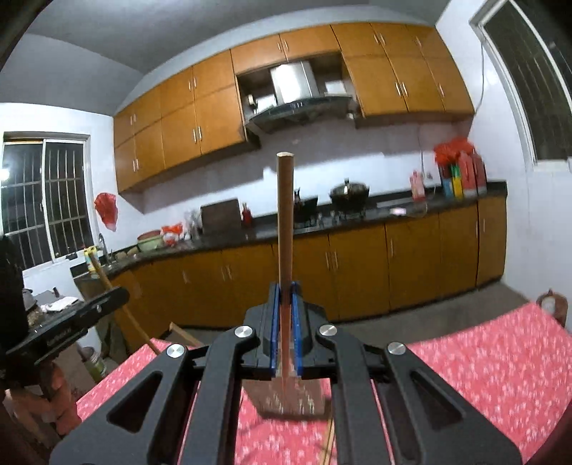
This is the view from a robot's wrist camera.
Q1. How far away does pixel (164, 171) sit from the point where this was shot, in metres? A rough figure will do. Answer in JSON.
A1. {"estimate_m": 1.8}

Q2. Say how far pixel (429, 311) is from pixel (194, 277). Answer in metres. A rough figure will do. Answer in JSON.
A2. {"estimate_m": 1.9}

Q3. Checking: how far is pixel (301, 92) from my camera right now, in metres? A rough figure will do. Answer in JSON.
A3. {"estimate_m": 1.5}

